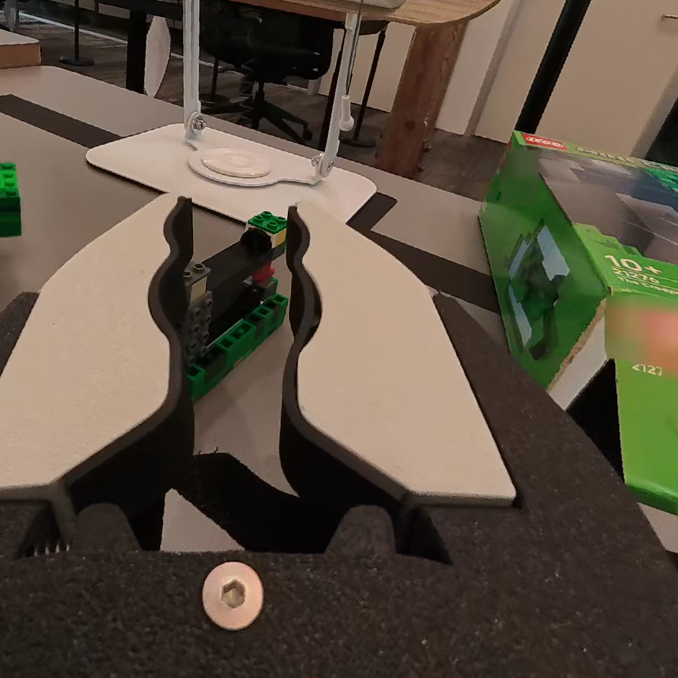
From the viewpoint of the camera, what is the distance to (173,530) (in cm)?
17.6

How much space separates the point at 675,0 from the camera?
113.32 inches

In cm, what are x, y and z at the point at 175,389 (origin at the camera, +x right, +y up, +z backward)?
(-2.4, -0.7, -7.4)

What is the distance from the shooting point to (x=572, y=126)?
335.3 cm

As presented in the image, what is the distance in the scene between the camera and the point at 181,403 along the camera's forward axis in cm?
7.3

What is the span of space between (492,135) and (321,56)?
5.465ft

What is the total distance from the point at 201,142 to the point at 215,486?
35.8 centimetres

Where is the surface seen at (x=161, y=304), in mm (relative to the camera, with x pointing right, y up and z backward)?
(-33, 7, -88)

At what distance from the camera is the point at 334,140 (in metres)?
0.41

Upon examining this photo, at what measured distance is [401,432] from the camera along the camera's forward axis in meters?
0.08

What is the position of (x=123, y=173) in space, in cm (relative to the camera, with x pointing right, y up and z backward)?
(-17.1, 13.1, -36.4)

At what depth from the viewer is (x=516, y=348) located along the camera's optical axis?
0.29 meters

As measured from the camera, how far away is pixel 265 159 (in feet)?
1.43

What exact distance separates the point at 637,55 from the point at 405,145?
5.495 feet

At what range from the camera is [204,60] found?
13.007ft
